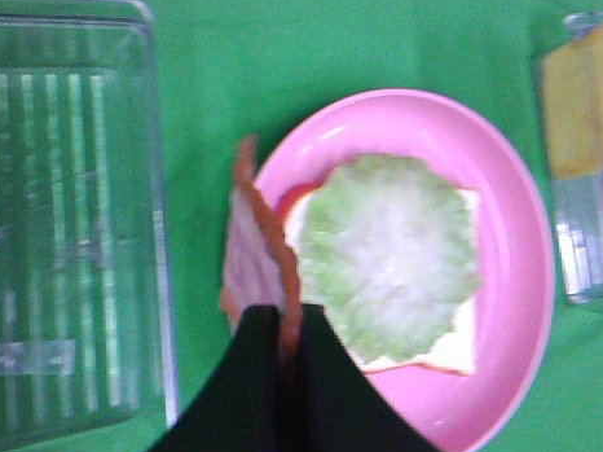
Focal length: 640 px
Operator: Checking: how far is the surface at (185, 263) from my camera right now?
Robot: The camera is 32.9cm from the surface at (185, 263).
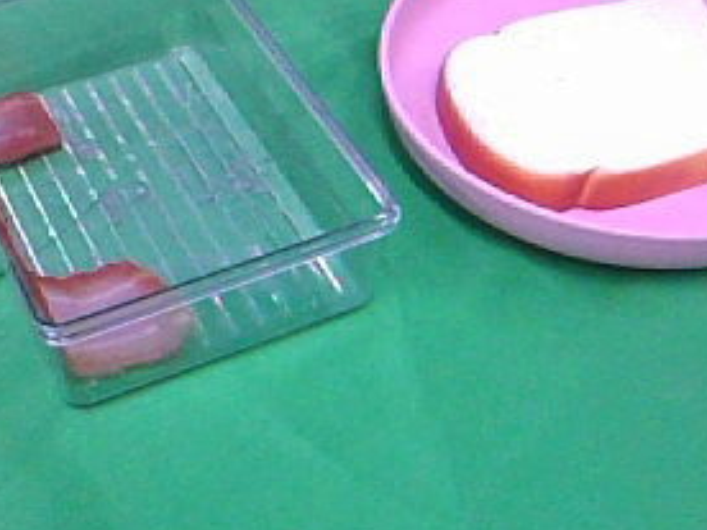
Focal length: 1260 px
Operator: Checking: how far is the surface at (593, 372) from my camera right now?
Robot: The camera is 45.7cm from the surface at (593, 372).
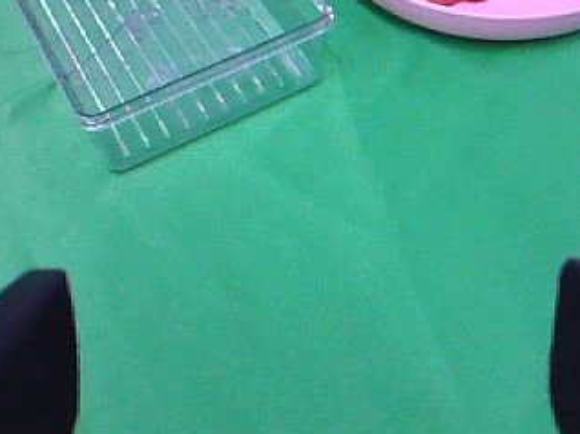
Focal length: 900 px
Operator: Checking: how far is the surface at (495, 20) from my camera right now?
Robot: The camera is 45.4cm from the surface at (495, 20).
